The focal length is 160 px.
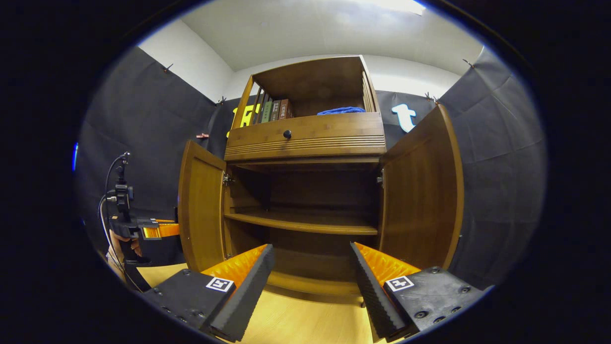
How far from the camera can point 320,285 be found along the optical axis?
0.494m

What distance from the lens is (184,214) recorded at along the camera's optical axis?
0.321m

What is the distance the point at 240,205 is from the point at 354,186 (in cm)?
55.8

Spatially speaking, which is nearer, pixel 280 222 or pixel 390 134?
pixel 280 222

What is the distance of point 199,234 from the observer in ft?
1.200

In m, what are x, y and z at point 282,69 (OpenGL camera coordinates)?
(-0.127, 0.620, -0.682)

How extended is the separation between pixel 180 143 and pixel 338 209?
1.185 metres

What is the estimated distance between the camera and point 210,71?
54.79 inches

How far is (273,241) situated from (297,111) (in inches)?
36.15

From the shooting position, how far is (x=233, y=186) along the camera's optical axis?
599 millimetres

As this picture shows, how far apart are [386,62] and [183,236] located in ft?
8.004

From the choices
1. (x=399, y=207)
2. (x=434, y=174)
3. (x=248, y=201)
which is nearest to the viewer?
(x=434, y=174)

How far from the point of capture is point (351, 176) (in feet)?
2.622

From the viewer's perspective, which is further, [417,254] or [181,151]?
[181,151]

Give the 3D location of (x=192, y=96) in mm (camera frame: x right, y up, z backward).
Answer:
(-951, 714, -947)

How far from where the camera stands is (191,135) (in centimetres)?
100.1

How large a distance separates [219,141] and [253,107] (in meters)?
0.559

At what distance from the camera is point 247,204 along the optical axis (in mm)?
688

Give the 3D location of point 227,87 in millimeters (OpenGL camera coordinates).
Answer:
(-1126, 1371, -1785)

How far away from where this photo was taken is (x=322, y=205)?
79.7cm

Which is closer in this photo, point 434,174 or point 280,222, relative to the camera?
point 434,174

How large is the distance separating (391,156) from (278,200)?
68.0cm

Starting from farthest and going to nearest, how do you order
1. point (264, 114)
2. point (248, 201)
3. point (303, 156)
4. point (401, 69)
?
point (401, 69)
point (264, 114)
point (248, 201)
point (303, 156)
